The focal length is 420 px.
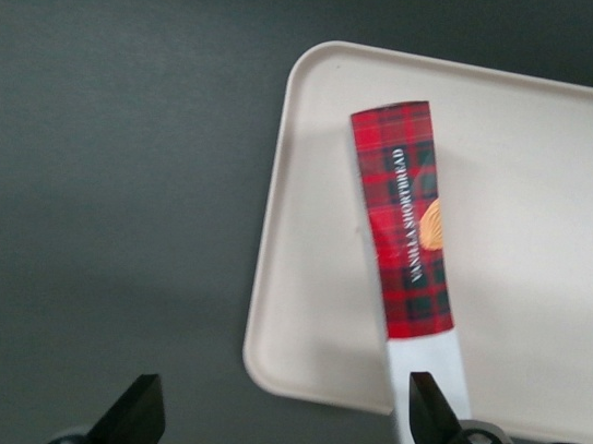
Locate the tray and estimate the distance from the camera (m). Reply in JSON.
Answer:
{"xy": [553, 246], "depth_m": 0.308}

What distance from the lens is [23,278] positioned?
0.34 m

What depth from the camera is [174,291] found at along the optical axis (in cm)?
33.1

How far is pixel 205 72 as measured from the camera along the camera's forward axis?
0.32 metres

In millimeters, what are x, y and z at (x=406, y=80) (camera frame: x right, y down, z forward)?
(80, -102, 306)

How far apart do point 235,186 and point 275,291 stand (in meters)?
0.09

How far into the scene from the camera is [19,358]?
13.55 inches

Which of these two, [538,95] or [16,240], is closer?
[538,95]

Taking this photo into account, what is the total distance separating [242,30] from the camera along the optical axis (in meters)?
0.31

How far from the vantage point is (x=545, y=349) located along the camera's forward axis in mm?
315

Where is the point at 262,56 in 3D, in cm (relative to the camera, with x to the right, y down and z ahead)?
(-2.4, -12.0, 31.2)

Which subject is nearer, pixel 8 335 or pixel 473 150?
pixel 473 150

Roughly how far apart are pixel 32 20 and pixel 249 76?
162mm

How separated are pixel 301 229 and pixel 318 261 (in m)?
0.03

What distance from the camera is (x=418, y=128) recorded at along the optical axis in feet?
0.84

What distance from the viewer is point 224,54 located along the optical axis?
31.4 cm

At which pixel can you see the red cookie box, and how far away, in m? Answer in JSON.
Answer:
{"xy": [404, 235], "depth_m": 0.261}

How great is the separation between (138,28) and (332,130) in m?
0.16
